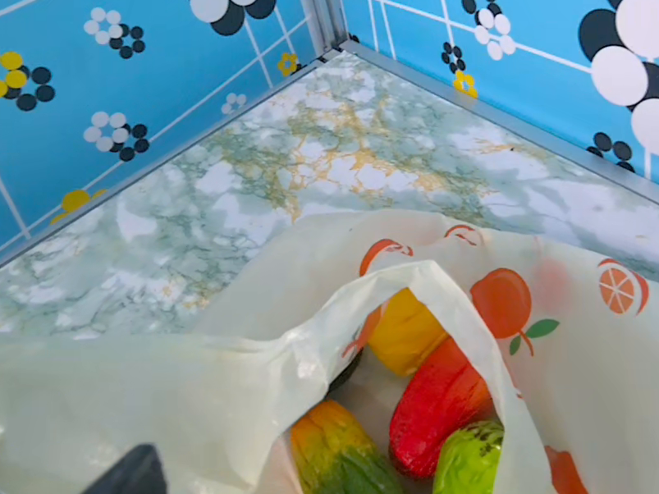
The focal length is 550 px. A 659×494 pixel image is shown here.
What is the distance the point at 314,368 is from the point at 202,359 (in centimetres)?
3.8

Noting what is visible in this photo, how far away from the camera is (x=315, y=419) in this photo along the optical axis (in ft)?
1.213

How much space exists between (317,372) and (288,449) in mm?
182

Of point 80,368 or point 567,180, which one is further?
point 567,180

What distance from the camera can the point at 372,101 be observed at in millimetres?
626

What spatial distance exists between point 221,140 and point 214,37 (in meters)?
0.142

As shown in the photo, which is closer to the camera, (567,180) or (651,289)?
(651,289)

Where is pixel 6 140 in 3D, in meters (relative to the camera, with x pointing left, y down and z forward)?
(0.323, -0.108, 0.623)

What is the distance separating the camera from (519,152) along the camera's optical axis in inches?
20.27

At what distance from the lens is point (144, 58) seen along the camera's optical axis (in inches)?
25.96

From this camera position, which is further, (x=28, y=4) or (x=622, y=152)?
(x=28, y=4)

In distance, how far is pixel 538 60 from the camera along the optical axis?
20.11 inches

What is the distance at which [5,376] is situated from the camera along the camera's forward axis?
0.161 metres

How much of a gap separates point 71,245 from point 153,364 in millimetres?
440

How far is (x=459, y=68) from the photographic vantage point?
61.1 cm

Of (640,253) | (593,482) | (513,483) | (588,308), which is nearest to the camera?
(513,483)

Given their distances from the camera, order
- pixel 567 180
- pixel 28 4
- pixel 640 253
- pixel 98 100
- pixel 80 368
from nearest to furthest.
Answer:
pixel 80 368, pixel 640 253, pixel 567 180, pixel 28 4, pixel 98 100

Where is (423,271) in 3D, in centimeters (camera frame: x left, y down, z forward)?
(-3.7, 0.8, 20.7)

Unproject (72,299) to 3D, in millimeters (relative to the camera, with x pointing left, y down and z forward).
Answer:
(219, 38, 547)

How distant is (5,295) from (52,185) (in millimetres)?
147

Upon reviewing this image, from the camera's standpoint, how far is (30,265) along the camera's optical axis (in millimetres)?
591

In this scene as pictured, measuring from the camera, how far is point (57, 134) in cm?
64.9

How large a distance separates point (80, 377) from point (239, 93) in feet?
2.017
